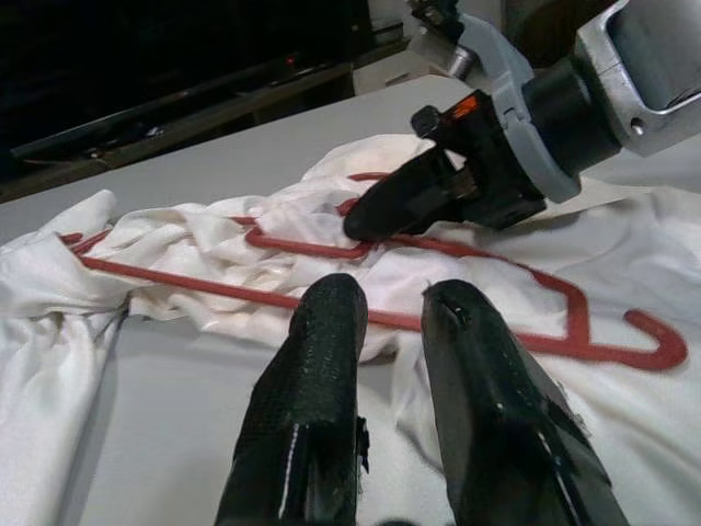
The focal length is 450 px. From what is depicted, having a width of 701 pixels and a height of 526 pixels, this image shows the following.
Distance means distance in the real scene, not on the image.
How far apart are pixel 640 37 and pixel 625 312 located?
105mm

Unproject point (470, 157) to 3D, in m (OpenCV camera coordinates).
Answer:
(0.055, -0.050, 0.212)

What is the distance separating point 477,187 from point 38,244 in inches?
10.10

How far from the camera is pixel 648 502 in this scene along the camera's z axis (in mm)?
121

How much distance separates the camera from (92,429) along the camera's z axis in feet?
0.71

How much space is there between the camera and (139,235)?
11.79 inches

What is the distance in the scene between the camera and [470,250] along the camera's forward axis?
0.24m

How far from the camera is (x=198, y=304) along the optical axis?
0.897ft

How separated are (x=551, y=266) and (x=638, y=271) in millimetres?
36

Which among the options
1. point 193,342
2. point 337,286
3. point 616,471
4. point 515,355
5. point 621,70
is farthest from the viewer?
point 193,342

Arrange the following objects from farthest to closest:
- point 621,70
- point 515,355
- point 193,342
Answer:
point 193,342, point 621,70, point 515,355

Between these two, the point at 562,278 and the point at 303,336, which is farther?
the point at 562,278

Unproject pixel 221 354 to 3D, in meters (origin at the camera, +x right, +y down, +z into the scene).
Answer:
(-0.072, 0.050, 0.243)

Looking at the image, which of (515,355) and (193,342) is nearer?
(515,355)

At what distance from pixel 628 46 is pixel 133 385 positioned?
0.28 metres

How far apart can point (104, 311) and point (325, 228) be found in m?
0.14

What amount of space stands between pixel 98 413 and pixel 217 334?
6.9cm

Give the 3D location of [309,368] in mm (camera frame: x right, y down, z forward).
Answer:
(-7, 15, 66)

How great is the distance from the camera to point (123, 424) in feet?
0.70

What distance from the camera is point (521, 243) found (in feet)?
0.77

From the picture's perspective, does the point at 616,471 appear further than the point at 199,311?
No

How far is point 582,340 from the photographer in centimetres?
17.1

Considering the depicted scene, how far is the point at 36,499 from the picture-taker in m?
0.17
